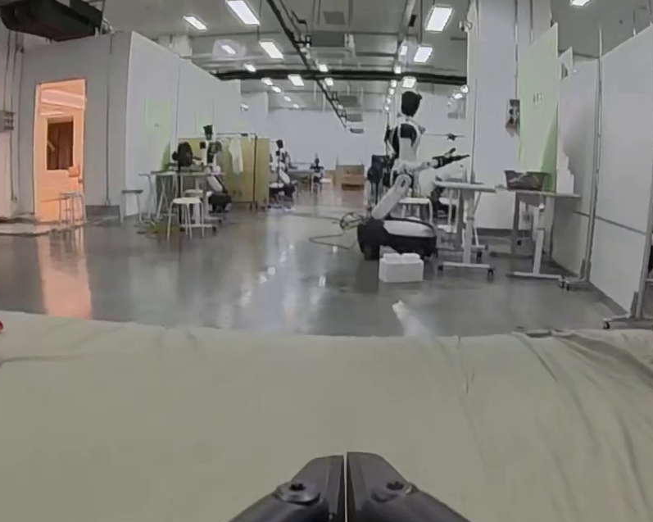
Find the depth of pixel column 483, row 253. A rough figure will do. Don't use digits.
Answer: Fourteen feet
Find the depth of pixel column 568, row 222. A rough figure will do. Don't use digits.
Answer: Twelve feet
Find the depth of pixel column 56, row 108. A rough figure will do. Don't use digits.
Answer: Twenty-one feet
Find the depth of pixel column 438, row 259. A rough figure will do. Don't use digits.
Answer: Thirteen feet
Find the depth of pixel column 510, row 24. A rough figure will do. Don't use digits.
Answer: Seventeen feet
Find the depth of pixel column 333, row 263. A rough figure will do. Don't use digits.
Answer: Thirteen feet
Estimate the distance that separates pixel column 56, row 108 and pixel column 333, row 263. A rough figure will do. Don't use digits.
Answer: Eighteen feet
Report the depth value at pixel column 650, row 205. A rough figure will do. Don't use digits.
Answer: Seven feet
